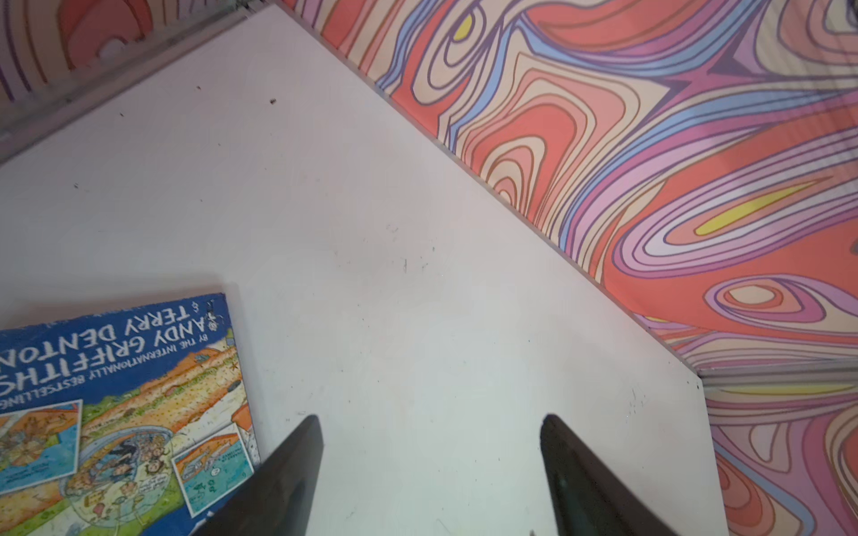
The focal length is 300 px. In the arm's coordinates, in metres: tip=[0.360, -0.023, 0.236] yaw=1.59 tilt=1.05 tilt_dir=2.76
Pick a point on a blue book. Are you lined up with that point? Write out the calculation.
Blue book: at (115, 408)
Where the gripper would land if lowered straight down: (289, 426)
Offset right in the picture ≈ -0.109 m
Offset up in the picture ≈ 0.011 m
Picture right, in the arm's axes = (cos(yaw), sin(yaw)) = (cos(1.59), sin(1.59)) = (-0.019, 1.000)
Picture up, in the arm's axes = (-sin(yaw), cos(yaw)) = (-1.000, -0.019)
Move = offset right * picture right + offset up * picture up = -0.109 * (-0.019, 1.000) + 0.011 * (-1.000, -0.019) = (-0.009, -0.109) m
Target = tip + move = (0.360, -0.023) + (-0.009, -0.109) = (0.351, -0.132) m
Distance to move = sqrt((-0.009)^2 + (-0.109)^2) = 0.109 m
Lined up (within 0.02 m)? 0.109 >= 0.02, so no
